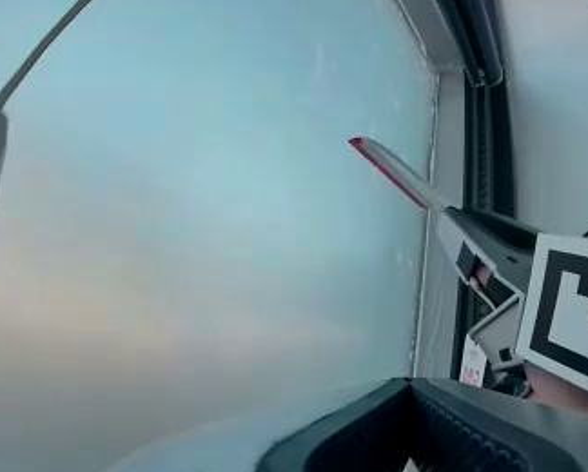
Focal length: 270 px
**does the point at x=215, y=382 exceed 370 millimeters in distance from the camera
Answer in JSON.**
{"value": false}

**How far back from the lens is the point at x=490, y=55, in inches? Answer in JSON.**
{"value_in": 12.3}

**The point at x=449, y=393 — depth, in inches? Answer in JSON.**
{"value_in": 3.0}

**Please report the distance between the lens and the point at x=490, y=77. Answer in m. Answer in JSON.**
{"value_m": 0.341}

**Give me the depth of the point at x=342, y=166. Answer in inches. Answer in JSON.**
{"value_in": 8.9}

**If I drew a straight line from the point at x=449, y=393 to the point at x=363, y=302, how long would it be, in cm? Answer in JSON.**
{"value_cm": 16.6}

